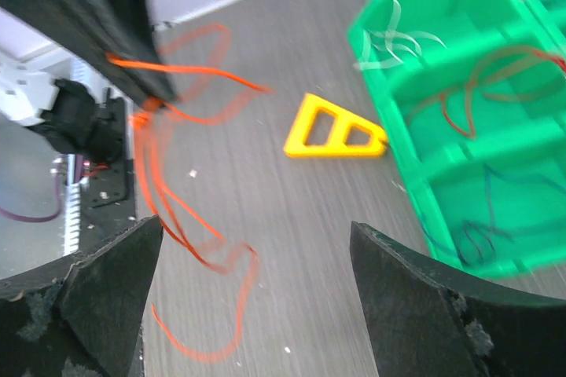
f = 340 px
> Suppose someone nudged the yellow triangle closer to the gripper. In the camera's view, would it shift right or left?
Left.
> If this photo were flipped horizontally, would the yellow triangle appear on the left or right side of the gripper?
Left.
